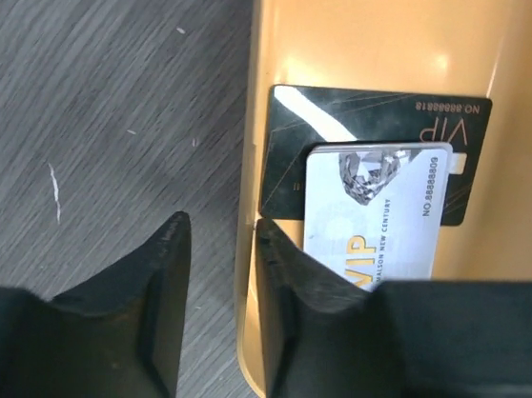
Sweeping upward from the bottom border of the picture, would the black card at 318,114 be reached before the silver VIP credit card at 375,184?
no
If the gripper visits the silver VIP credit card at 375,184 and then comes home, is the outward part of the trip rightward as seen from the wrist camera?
yes
